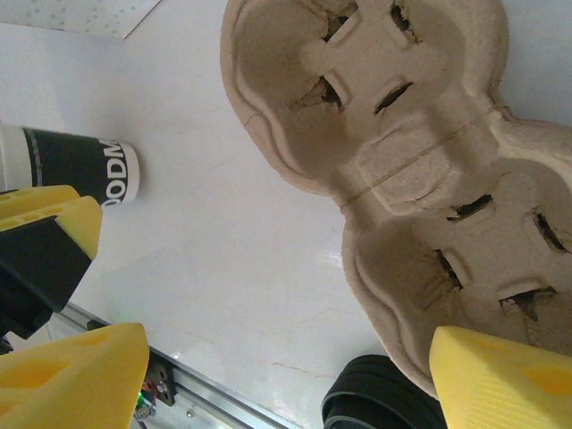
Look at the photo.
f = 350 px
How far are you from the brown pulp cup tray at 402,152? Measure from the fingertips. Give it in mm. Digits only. 81
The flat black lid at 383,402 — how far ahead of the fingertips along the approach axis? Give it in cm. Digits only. 7.7
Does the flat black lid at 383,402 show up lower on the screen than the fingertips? yes
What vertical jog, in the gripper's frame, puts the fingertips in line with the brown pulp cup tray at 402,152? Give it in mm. 34 up
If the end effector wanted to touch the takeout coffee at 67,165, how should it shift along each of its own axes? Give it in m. 0.187 left, 0.023 down, 0.211 forward
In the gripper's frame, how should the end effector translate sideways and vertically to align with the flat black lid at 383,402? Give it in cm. 6.2 right, 13.5 down
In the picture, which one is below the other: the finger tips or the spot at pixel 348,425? the spot at pixel 348,425
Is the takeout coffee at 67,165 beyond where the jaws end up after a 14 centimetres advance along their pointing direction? yes
